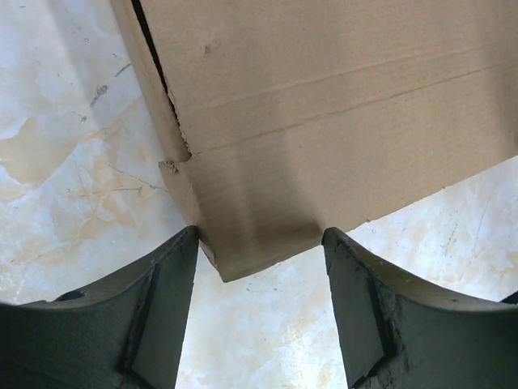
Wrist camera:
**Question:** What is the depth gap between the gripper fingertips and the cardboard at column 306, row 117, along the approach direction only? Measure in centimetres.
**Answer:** around 3.8 centimetres

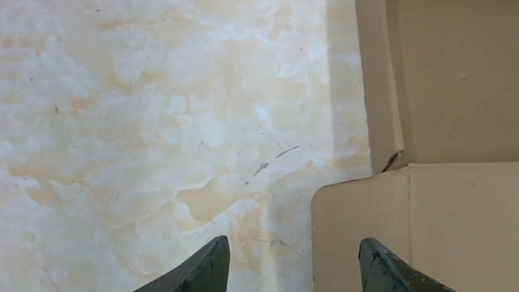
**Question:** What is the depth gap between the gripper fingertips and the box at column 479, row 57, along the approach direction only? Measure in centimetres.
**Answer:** around 20.5 centimetres

